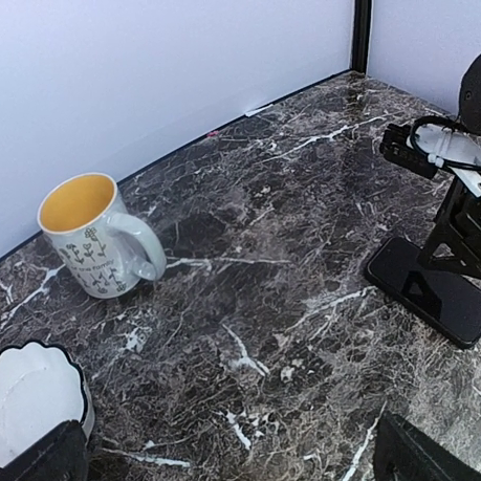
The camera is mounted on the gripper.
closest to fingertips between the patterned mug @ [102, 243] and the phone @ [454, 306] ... the patterned mug
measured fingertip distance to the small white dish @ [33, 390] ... 31.8 centimeters
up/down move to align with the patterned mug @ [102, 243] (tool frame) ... 3.8 centimeters down
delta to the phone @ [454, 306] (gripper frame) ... 24.2 centimeters right, 9.6 centimeters down, 21.3 centimeters forward
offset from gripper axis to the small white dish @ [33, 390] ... 20.2 centimeters left, 17.4 centimeters down
